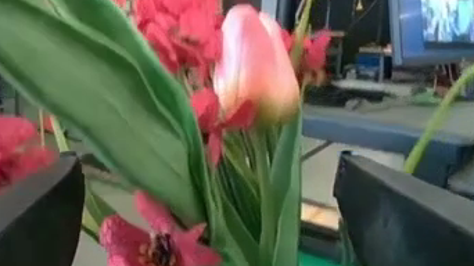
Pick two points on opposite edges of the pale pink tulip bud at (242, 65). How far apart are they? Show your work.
Real size ≈ 2.7 cm
Edges: (214, 70), (290, 57)
Size in pixels = √((290 − 214)² + (70 − 57)²) = 77 px
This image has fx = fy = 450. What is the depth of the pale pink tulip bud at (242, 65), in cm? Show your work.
Depth = focal length × real size / size in pixels = 450 × 2.7 / 77 = 15.8 cm
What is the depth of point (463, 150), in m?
0.82
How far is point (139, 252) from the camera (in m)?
0.11
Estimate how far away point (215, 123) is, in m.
0.15
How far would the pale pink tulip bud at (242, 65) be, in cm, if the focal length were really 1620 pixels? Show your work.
Depth = focal length × real size / size in pixels = 1620 × 2.7 / 77 = 56.8 cm
